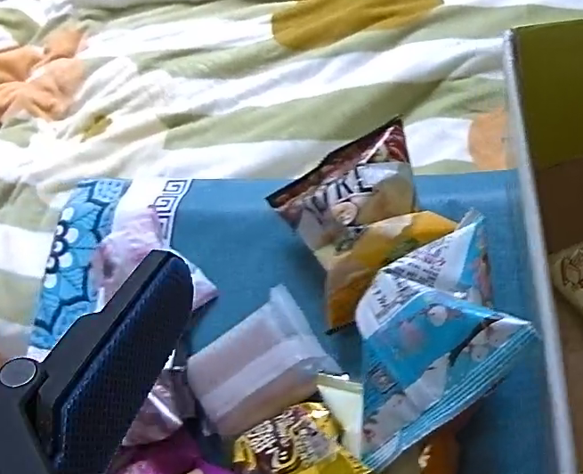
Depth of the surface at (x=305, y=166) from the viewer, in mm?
707
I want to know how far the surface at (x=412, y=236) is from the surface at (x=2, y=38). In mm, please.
1024
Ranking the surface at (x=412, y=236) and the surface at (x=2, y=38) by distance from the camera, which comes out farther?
surface at (x=2, y=38)
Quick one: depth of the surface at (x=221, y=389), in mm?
384
